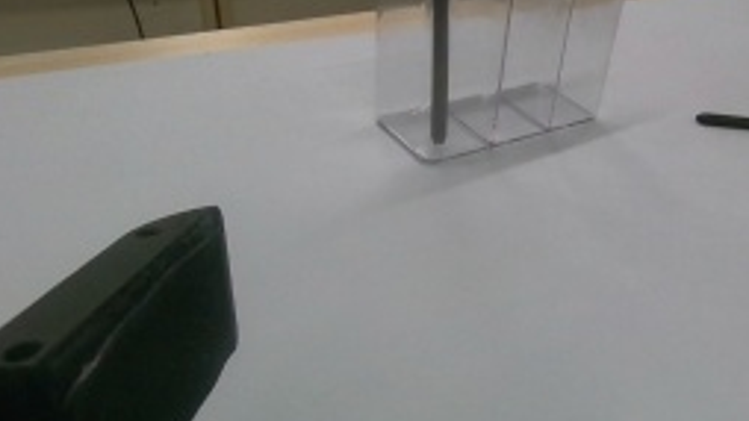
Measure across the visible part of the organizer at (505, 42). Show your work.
Physical size ≈ 13.2 cm
Edges: (378, 45), (611, 45)
Size in the image = 611 − 378 = 233 px
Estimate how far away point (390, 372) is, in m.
0.219
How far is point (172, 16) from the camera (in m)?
1.418
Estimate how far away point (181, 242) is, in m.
0.074
